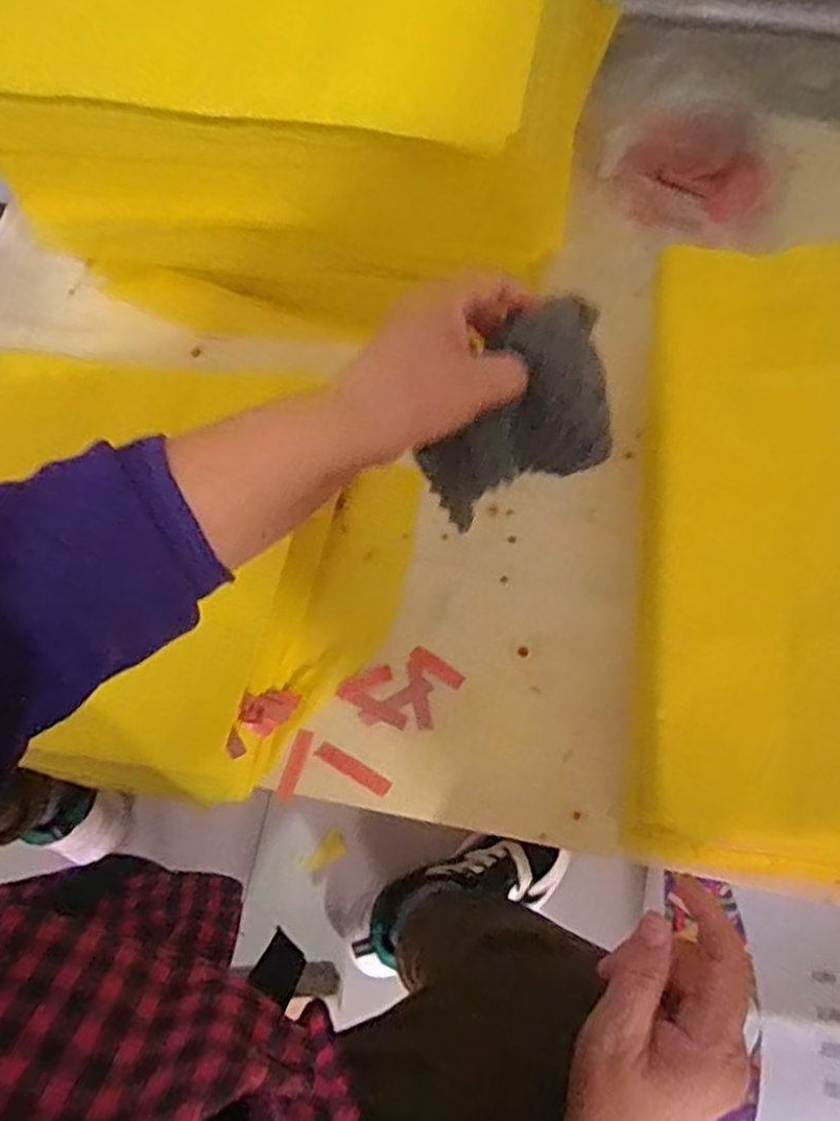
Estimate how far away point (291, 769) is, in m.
0.46
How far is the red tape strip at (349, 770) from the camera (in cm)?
45.8
